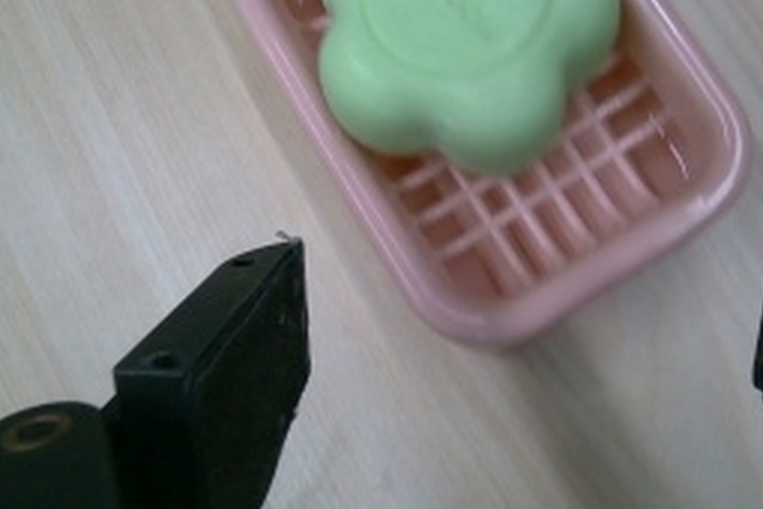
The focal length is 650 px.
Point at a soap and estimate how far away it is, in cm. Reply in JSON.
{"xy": [465, 10], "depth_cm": 12.7}
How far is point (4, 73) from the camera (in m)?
0.190
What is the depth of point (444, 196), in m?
0.162
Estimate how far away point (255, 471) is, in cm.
7.8
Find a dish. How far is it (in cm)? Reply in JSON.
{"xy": [716, 157], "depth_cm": 14.2}
